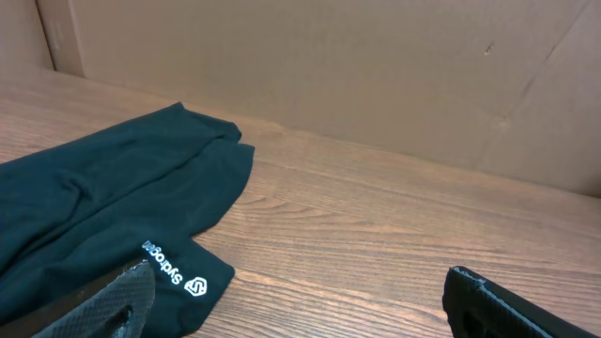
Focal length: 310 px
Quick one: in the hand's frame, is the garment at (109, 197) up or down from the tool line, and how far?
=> Down: 9.3 cm.
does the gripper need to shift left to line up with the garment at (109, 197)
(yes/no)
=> Yes.
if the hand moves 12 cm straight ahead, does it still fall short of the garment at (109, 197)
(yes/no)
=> Yes.
